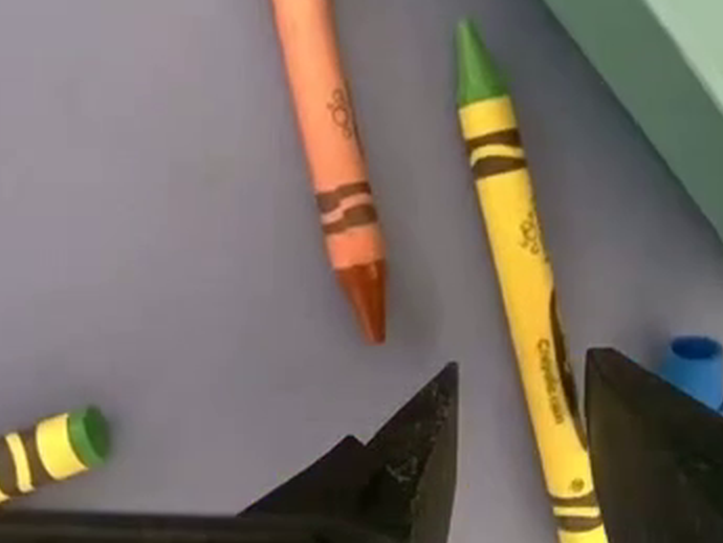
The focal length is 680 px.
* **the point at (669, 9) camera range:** 2.9 inches.
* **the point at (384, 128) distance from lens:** 4.3 inches.
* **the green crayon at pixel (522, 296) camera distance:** 4.2 inches.
